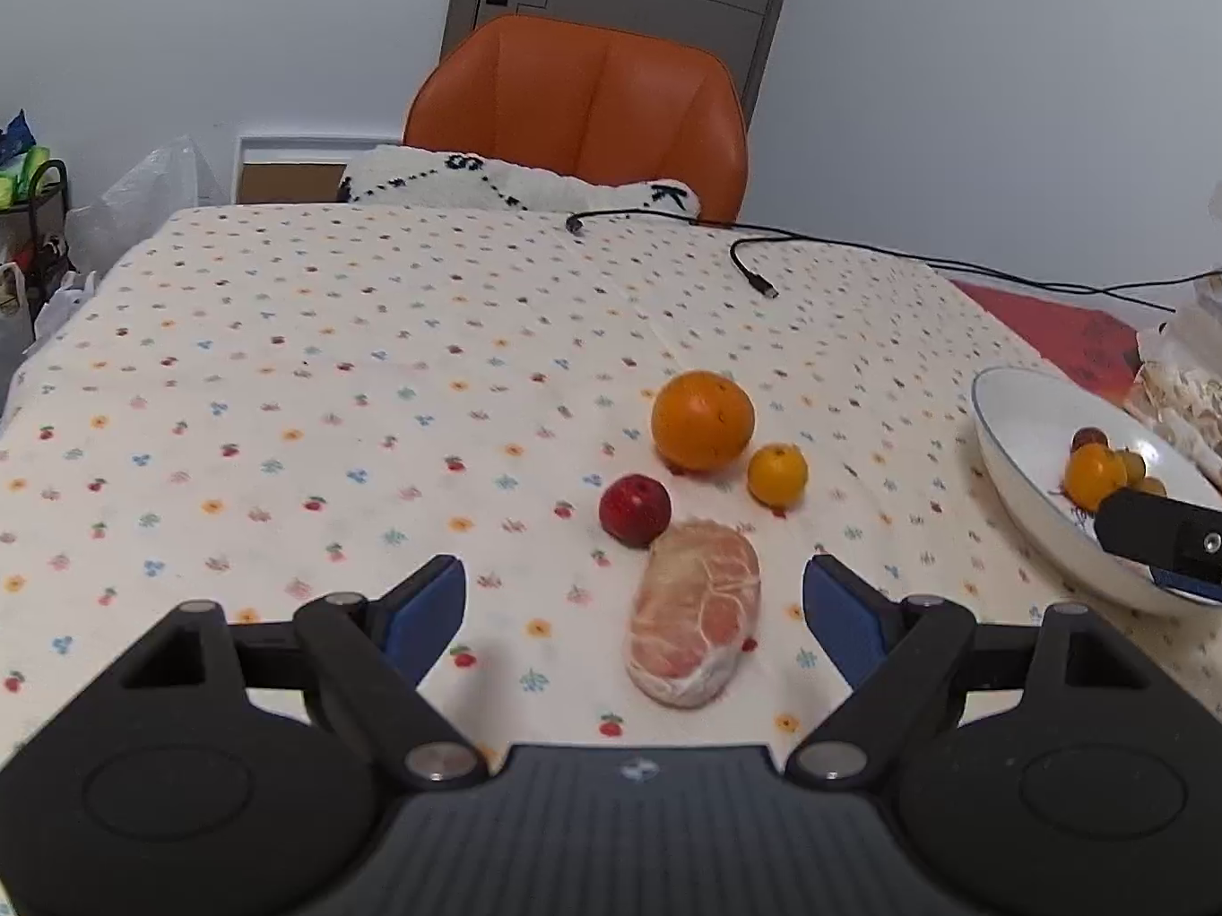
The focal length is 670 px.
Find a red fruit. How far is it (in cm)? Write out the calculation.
Position in the image: (636, 511)
Edges: (610, 534), (661, 484)
Span in pixels = √((661 − 610)² + (534 − 484)²) = 71 px
Physical span ≈ 2.5 cm
Distance from the camera = focal length × physical span ÷ span in pixels = 670 × 2.5 ÷ 71 = 23.6 cm
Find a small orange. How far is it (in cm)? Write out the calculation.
Position in the image: (700, 421)
Edges: (652, 414), (753, 429)
Span in pixels = √((753 − 652)² + (429 − 414)²) = 102 px
Physical span ≈ 4.2 cm
Distance from the camera = focal length × physical span ÷ span in pixels = 670 × 4.2 ÷ 102 = 27.6 cm
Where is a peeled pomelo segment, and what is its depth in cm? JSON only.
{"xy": [696, 603], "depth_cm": 18.6}
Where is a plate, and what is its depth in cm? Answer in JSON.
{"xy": [1029, 413], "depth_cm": 36.4}
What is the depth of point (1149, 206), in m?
0.781
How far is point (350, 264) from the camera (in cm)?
37.2
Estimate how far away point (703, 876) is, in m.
0.045
